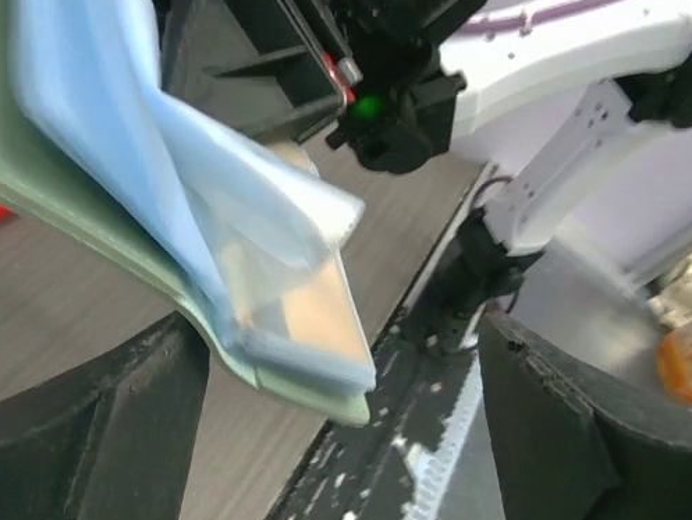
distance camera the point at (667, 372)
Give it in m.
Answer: 0.841 meters
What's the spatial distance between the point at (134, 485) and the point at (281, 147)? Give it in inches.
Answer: 5.2 inches
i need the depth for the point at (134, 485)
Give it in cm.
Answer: 9.6 centimeters
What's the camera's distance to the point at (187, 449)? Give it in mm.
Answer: 127 millimeters
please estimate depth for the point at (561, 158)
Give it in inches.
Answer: 21.0 inches
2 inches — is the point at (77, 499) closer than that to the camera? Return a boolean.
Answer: False
